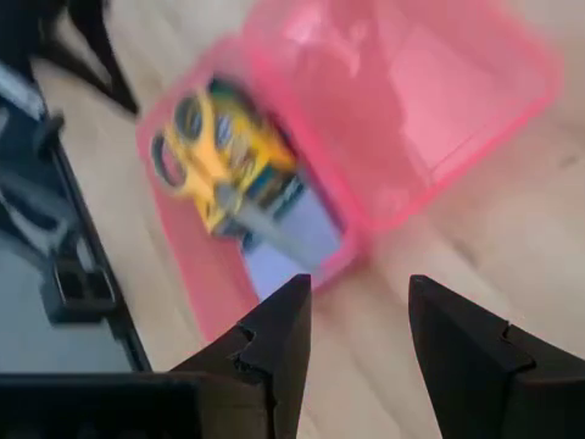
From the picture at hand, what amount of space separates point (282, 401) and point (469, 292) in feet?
0.575

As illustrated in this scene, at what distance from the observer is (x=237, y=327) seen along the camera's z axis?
7.4 centimetres

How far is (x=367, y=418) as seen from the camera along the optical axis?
226mm

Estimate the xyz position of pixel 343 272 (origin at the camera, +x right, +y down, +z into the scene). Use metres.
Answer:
(0.033, 0.035, 0.255)

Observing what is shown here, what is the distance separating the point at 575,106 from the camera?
20.0 cm

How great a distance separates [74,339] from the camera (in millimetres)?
1843

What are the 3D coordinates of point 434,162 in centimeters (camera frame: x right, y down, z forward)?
(8.8, -3.5, 23.7)

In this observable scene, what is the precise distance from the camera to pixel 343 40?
0.299 meters

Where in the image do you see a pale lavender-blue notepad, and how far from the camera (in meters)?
[294,238], 0.271 meters

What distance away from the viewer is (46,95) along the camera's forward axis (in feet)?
1.826

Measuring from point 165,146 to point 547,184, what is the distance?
272 mm

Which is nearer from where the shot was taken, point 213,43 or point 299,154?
point 299,154

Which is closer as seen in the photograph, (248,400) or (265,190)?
(248,400)

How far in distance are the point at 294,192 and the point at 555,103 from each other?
166 mm

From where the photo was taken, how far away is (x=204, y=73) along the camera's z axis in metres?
0.334

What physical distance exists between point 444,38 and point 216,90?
0.544 ft

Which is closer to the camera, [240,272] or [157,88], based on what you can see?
[240,272]

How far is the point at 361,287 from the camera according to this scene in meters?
0.246
